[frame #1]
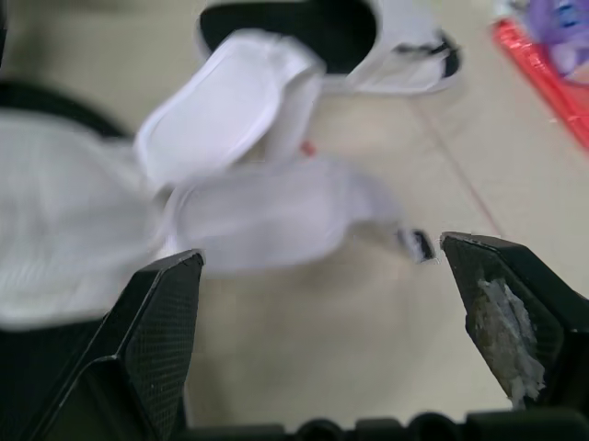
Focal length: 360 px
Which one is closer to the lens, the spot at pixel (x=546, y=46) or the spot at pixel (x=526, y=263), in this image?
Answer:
the spot at pixel (x=526, y=263)
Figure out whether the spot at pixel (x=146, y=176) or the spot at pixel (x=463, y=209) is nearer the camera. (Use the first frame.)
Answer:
the spot at pixel (x=146, y=176)
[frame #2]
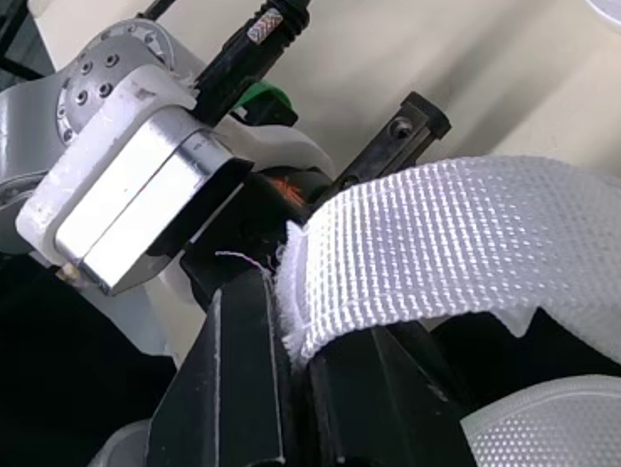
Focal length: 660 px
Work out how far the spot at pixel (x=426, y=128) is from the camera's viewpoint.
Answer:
176 mm
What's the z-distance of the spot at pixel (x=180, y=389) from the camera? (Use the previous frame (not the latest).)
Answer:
80 mm
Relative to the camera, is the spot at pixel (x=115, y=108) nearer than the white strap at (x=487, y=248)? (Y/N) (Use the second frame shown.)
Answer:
N
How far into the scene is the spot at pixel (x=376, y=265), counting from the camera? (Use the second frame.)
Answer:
74 mm
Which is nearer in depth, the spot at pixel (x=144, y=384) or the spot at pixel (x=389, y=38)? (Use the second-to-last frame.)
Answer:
the spot at pixel (x=144, y=384)
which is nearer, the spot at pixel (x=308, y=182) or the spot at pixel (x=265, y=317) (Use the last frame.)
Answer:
the spot at pixel (x=265, y=317)
